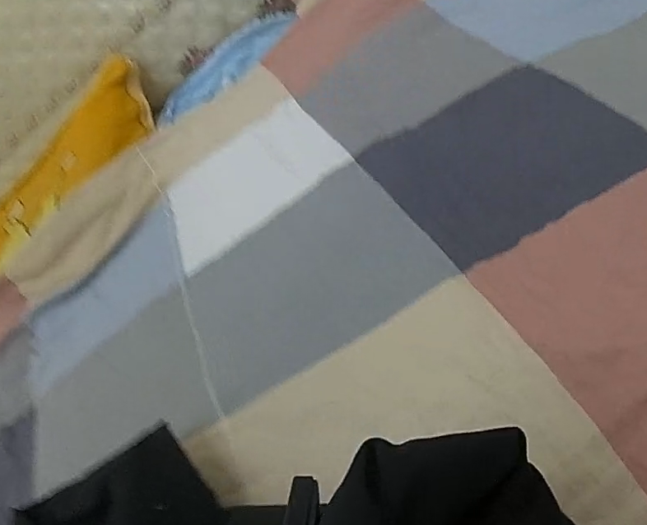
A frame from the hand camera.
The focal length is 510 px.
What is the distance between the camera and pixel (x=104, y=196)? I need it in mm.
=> Its depth is about 592 mm.
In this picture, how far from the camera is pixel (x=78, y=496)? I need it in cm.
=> 29.5 cm.
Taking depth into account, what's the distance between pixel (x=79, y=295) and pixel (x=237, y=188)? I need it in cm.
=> Roughly 24.9 cm in a straight line.
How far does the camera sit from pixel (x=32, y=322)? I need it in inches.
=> About 23.3 in from the camera.
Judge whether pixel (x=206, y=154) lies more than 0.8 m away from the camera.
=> No.
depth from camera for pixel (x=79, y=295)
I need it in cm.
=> Around 56.7 cm.
